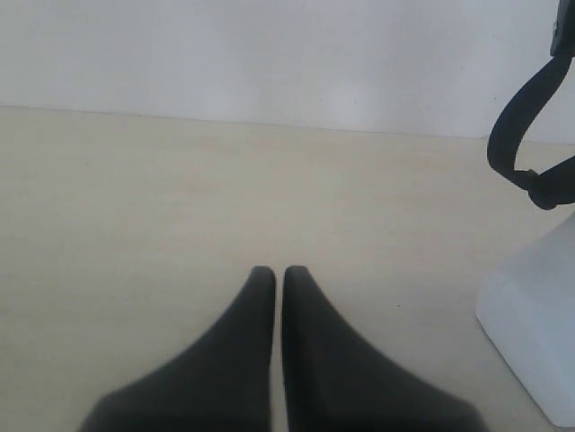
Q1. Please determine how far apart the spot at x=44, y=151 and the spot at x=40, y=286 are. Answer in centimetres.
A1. 25.5 centimetres

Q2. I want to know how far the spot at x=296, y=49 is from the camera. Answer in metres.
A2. 0.618 metres

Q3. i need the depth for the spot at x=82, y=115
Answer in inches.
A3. 26.2 inches

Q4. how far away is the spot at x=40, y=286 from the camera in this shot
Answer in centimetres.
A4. 36.9 centimetres

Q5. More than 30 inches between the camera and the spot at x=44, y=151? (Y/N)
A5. N

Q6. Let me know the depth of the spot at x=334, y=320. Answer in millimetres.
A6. 87 millimetres

